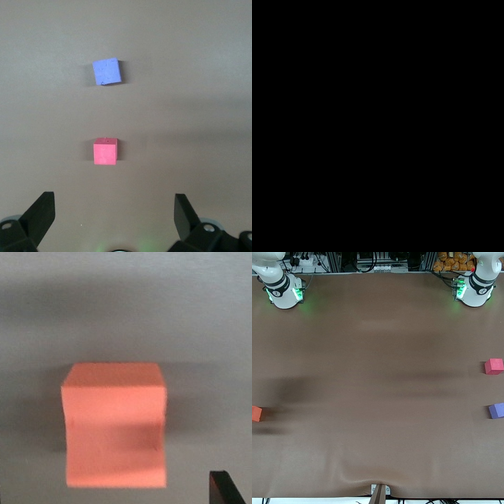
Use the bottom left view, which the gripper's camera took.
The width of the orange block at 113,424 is 5.7 centimetres.
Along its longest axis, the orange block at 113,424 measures 8.1 centimetres.
